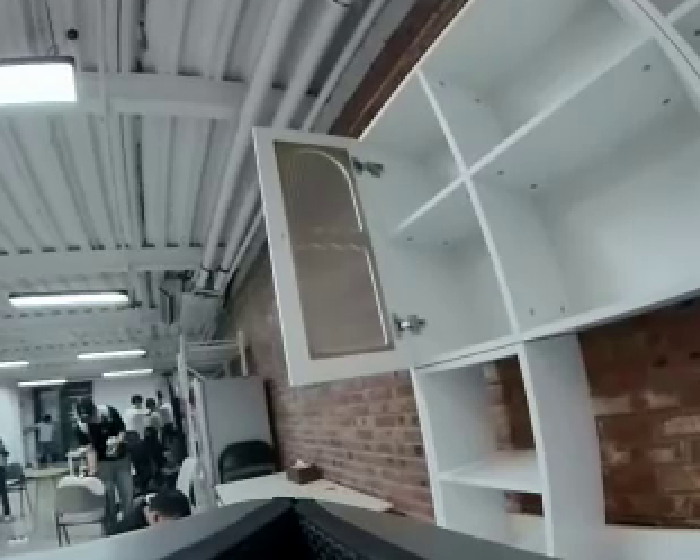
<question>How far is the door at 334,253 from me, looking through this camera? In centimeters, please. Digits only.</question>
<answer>79.1</answer>
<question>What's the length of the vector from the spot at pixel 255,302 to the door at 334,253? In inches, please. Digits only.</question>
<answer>90.6</answer>
